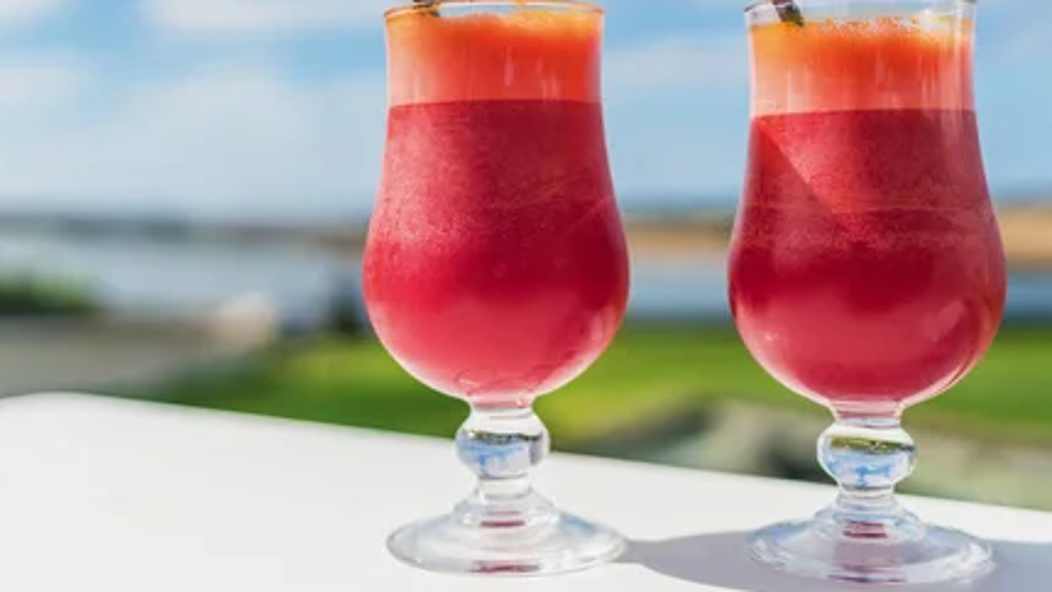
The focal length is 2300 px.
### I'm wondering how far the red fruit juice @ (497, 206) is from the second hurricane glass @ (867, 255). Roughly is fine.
11 cm

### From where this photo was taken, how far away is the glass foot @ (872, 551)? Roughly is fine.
67 cm

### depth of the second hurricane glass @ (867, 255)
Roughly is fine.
66 cm

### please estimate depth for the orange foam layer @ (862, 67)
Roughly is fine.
68 cm

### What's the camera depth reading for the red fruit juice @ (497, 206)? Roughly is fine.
68 cm

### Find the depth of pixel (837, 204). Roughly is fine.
67 cm

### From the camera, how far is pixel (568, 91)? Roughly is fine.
70 cm

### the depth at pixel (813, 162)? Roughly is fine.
68 cm

